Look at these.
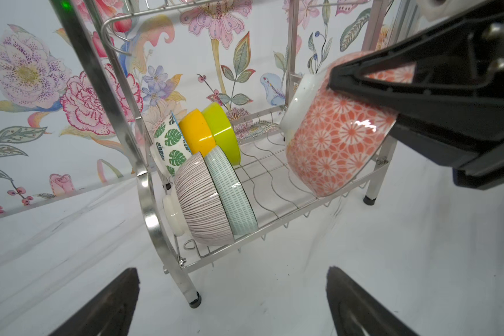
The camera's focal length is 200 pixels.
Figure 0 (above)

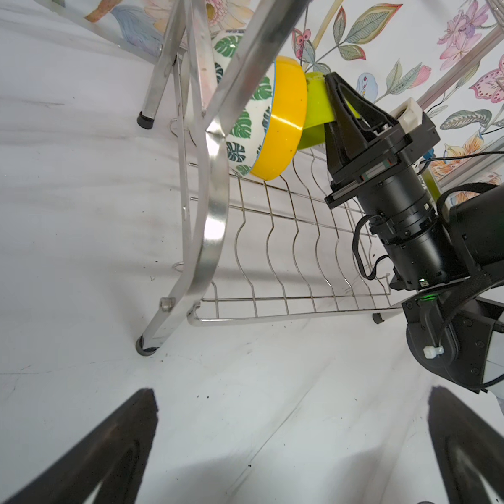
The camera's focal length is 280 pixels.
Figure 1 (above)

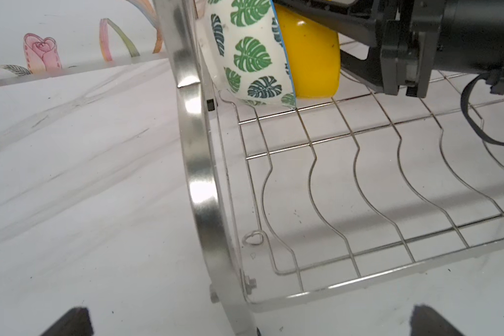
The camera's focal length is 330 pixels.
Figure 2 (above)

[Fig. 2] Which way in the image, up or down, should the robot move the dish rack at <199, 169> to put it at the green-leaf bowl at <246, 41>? up
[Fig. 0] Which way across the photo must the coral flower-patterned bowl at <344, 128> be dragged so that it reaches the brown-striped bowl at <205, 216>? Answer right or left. left
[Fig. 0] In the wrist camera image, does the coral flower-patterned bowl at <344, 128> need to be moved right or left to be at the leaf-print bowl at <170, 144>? left
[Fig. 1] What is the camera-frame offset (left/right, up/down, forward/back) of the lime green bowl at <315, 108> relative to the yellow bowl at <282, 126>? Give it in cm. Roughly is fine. right by 3, up by 2, forward by 2
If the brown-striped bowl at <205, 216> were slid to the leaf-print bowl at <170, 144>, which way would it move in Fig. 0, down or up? up
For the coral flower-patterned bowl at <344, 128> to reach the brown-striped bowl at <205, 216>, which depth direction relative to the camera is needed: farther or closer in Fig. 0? farther
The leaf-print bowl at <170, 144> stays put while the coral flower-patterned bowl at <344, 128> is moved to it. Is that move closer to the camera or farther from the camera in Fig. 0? farther
